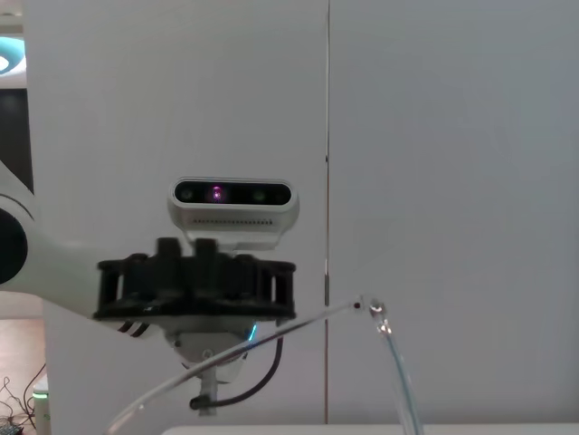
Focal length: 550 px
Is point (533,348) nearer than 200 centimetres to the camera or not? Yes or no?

yes

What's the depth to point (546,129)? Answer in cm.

It's about 74.7 centimetres away.

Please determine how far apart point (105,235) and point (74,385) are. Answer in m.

My estimate is 0.231 metres.

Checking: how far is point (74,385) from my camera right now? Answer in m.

0.809 metres, roughly.

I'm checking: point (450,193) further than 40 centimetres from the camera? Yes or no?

yes

